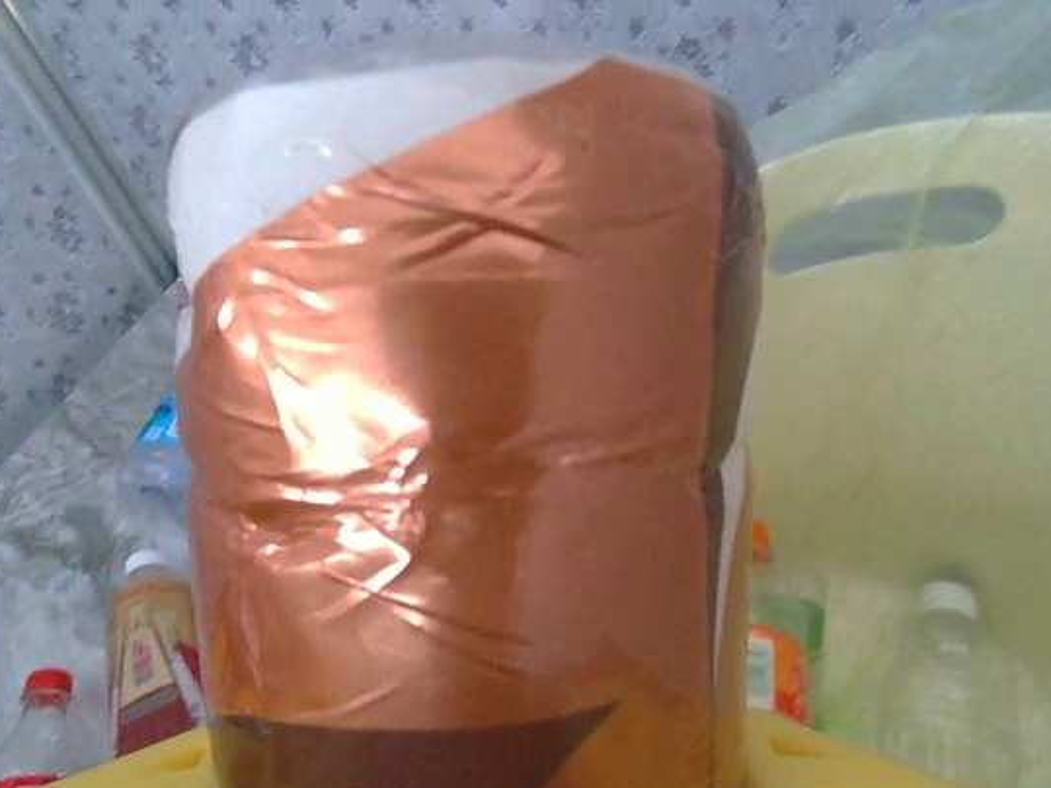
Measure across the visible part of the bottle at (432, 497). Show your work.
Actual span ≈ 4.6 cm
Endpoints: (190, 497), (745, 497)
Apparent span = 745 − 190 = 555 px
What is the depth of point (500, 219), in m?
0.05
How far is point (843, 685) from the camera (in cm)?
43.3
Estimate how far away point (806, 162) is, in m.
0.28
